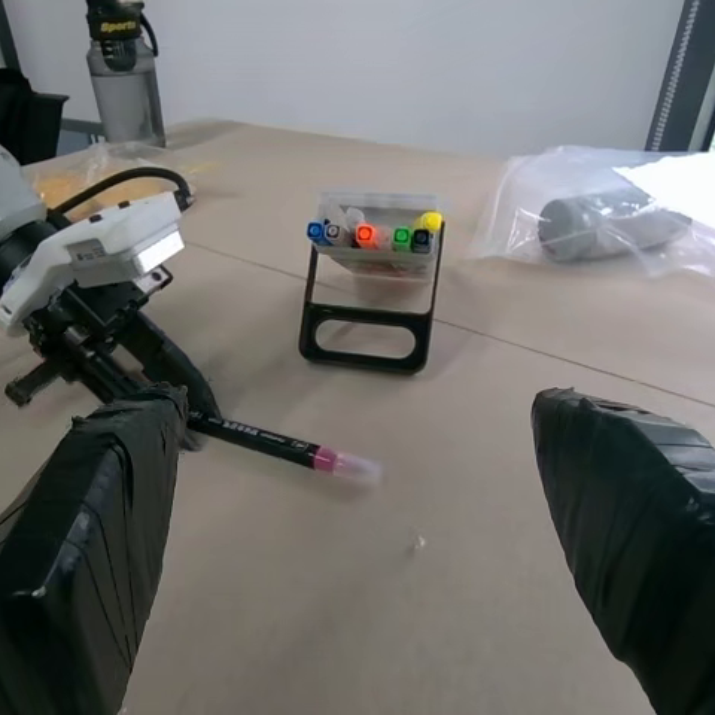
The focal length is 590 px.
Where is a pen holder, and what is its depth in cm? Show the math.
Position in the image: (382, 237)
Edge pixels: (366, 369), (378, 194)
Apparent span = √((378 - 366)² + (369 - 194)²) = 175 px
Real span ≈ 10.0 cm
Distance = focal length · real span / apparent span = 590 · 10.0 / 175 = 33.7 cm
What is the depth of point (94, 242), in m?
0.238
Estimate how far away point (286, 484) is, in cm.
26.7
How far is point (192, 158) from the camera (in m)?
0.711
